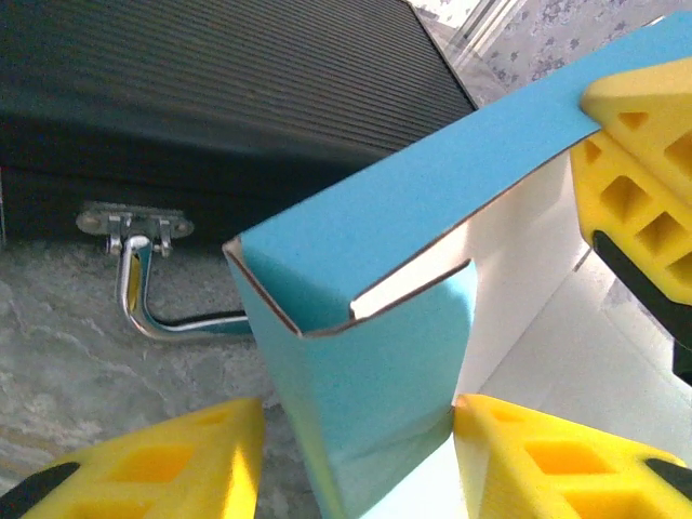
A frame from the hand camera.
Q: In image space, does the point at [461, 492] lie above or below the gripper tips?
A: below
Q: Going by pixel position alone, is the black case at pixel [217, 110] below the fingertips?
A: no
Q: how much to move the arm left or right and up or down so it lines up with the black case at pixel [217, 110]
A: left 4.7 cm / up 5.6 cm
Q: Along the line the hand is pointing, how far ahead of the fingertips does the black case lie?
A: ~7.9 cm
